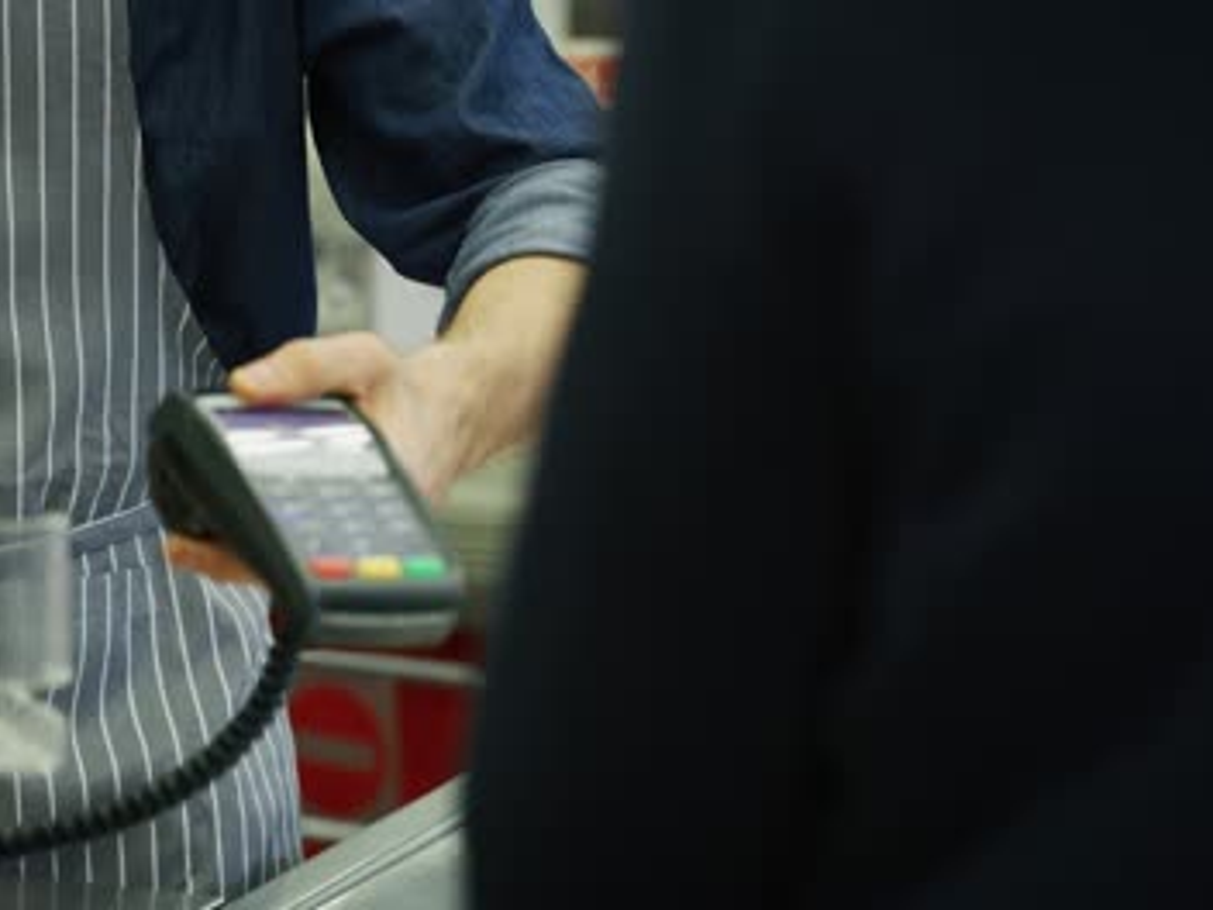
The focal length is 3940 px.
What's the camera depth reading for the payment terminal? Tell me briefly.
The payment terminal sits 1.67 m from the camera.
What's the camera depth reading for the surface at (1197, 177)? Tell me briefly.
The surface at (1197, 177) sits 1.25 m from the camera.
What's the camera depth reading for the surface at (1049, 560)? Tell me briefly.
The surface at (1049, 560) sits 1.27 m from the camera.
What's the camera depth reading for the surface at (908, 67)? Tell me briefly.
The surface at (908, 67) sits 1.26 m from the camera.
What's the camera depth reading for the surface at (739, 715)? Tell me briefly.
The surface at (739, 715) sits 1.33 m from the camera.
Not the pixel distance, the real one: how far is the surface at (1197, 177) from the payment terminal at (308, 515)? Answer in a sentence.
The real-world distance between the surface at (1197, 177) and the payment terminal at (308, 515) is approximately 0.53 m.
